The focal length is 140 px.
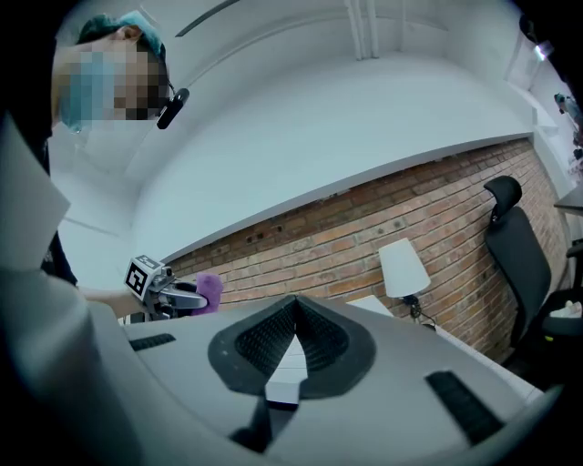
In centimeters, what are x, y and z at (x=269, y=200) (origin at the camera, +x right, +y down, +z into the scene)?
(-11.4, -12.9, 60.2)

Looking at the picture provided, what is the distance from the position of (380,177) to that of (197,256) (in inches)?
49.59

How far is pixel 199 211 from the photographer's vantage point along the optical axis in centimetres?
76.6

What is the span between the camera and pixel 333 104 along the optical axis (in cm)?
64.1

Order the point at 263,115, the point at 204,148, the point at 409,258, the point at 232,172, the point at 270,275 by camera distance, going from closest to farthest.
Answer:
1. the point at 409,258
2. the point at 270,275
3. the point at 232,172
4. the point at 263,115
5. the point at 204,148

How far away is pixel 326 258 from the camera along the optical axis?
597 millimetres

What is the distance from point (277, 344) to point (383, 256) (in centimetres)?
47.4

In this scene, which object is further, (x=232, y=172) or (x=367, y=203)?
(x=232, y=172)

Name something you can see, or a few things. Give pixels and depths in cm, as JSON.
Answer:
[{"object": "cloth", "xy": [209, 289], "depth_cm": 24.3}]

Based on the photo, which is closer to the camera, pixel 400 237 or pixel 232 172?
pixel 400 237

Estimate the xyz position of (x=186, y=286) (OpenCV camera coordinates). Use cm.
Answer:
(-26.1, 13.7, 26.7)

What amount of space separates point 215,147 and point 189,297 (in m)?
1.135

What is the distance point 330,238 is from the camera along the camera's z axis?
61.5cm

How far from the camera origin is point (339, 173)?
524mm

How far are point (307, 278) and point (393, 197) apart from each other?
551 millimetres

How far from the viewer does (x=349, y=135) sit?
0.554m

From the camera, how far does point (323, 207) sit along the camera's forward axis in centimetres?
65.9

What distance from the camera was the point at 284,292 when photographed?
618mm
